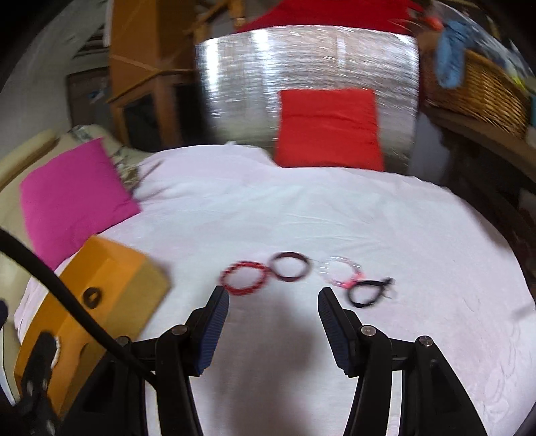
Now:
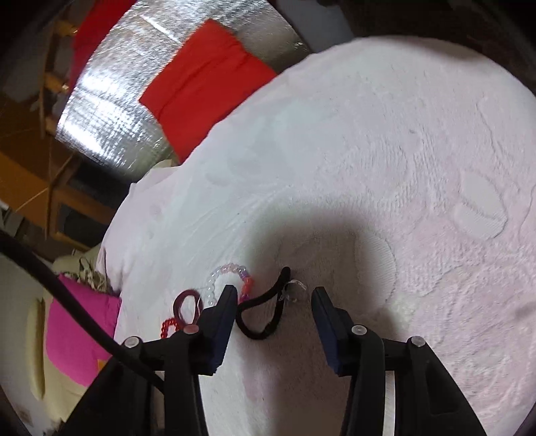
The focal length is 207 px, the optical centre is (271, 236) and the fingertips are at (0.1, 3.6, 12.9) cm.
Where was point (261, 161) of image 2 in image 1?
[376, 221]
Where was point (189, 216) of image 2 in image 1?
[298, 209]
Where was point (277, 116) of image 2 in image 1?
[389, 203]
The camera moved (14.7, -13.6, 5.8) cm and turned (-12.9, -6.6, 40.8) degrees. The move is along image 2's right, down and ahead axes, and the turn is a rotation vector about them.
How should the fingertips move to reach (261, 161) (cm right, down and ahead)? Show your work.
In image 1: (376, 221)
Lens distortion: too large to triangulate
Depth by eye ≈ 23.8 cm
Right of the camera ≈ -1.2 cm
Down from the camera ≈ -9.0 cm
Offset = (right, down, depth) − fingertips = (-1.2, -9.0, 23.8) − (0.1, 3.6, 12.9) = (-1.3, -12.6, 10.9) cm
Between the fingers? no
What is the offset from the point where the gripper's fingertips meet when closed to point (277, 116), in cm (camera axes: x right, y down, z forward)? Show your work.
In image 1: (389, 203)
Lens distortion: too large to triangulate
Depth by eye ≈ 26.5 cm
Right of the camera ≈ 0.9 cm
Down from the camera ≈ -17.4 cm
Offset = (right, down, depth) − fingertips = (0.9, -17.4, 26.5) − (0.1, 3.6, 12.9) = (0.8, -21.0, 13.6) cm
Between the fingers? no
